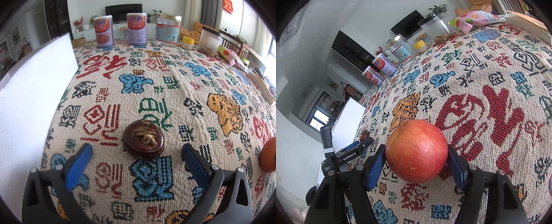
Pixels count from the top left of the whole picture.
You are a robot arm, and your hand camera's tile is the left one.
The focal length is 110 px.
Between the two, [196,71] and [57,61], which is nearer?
[57,61]

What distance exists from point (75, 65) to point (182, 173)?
0.955ft

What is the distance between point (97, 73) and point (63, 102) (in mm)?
92

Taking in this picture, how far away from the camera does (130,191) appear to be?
0.281ft

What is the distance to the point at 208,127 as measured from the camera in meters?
0.127

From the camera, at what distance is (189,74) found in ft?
0.677

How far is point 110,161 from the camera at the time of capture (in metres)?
0.104

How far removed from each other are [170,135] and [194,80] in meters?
0.142

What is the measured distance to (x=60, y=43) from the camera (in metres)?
0.130

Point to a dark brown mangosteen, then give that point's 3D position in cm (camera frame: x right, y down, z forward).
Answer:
(143, 139), at (0.6, 2.4, 9.7)

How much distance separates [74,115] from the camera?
14.1 centimetres

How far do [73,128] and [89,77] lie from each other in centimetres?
11.8

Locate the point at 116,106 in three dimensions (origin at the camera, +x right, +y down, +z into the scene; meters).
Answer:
(-0.029, -0.011, 0.150)

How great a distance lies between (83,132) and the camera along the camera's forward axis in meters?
0.125

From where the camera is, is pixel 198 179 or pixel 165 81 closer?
pixel 198 179

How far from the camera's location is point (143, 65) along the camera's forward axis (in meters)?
0.219

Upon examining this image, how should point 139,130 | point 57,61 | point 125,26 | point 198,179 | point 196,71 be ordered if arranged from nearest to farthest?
point 198,179 < point 139,130 < point 57,61 < point 196,71 < point 125,26

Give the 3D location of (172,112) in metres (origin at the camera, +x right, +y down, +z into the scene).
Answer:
(0.050, -0.003, 0.143)
